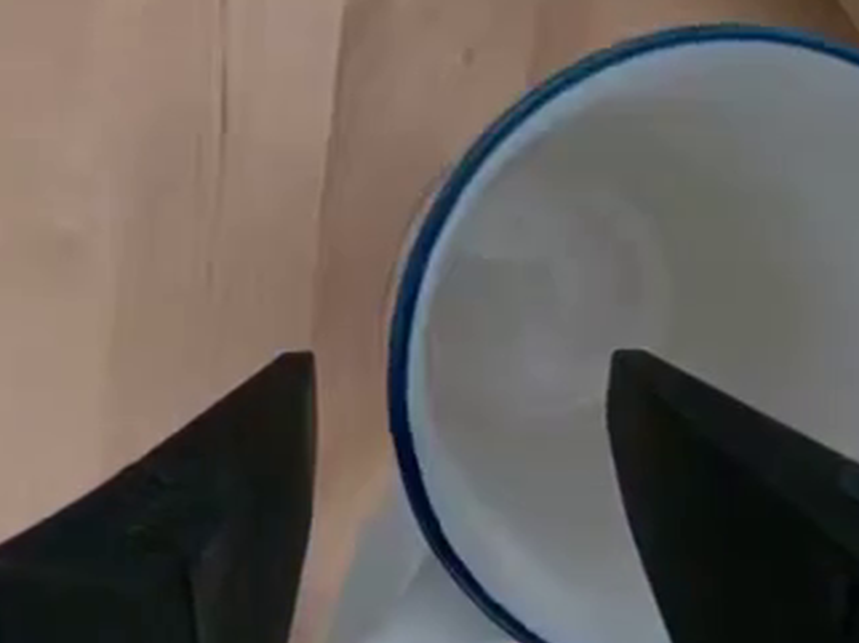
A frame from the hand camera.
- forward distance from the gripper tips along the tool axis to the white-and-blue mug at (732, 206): 4 centimetres.
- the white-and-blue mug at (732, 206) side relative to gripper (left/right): Right.
